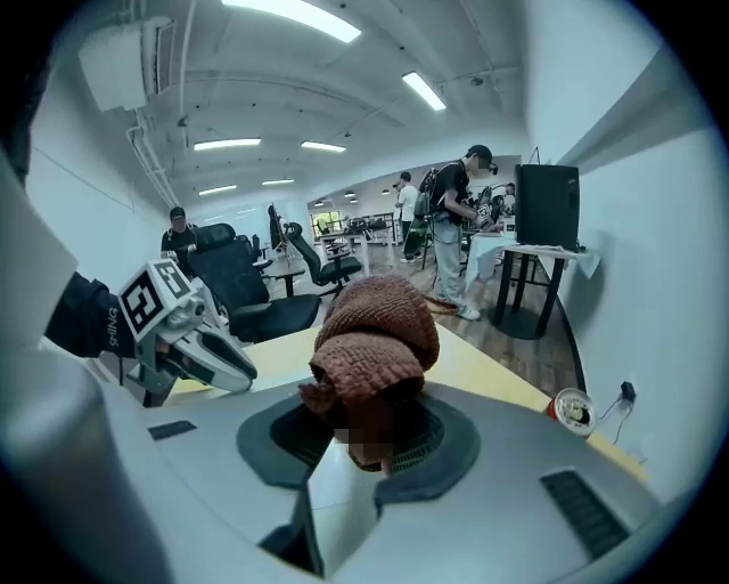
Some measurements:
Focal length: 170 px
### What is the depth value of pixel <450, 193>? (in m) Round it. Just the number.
1.18

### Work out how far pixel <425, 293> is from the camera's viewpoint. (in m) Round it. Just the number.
2.08

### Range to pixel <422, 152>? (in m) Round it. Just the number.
3.61

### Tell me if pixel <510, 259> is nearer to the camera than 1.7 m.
yes

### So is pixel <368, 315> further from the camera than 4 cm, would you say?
yes

